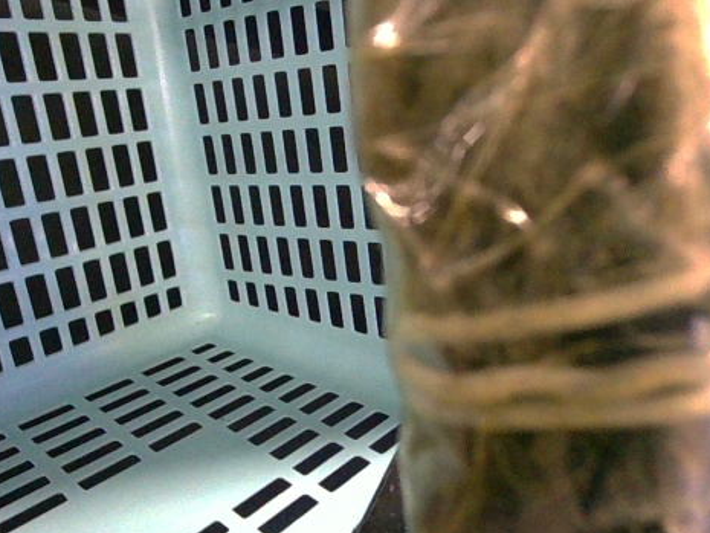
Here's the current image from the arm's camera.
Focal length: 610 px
(1) At what distance from the camera does point (304, 199) appear, in centimeters? Roughly is fine. Number only.
Solution: 30
(2) Estimate the camera's range to point (95, 217). Measure in centimeters. Roughly is fine. Number only.
Solution: 32
(3) how far away is point (121, 190) from the camera in this shot
Measure in centimeters. Roughly is fine. Number only.
Solution: 33
(4) What's the distance from my viewpoint to point (257, 125), in centimeters? Roughly is fine. Number only.
Solution: 31
